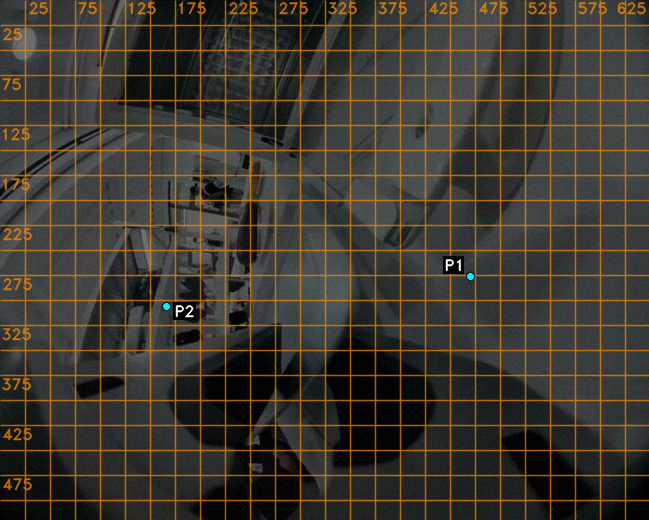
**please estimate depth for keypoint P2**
I'd say 104.9 cm.

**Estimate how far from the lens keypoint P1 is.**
Somewhere near 7.0 cm.

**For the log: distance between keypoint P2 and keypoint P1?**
Around 157.4 cm, point to point.

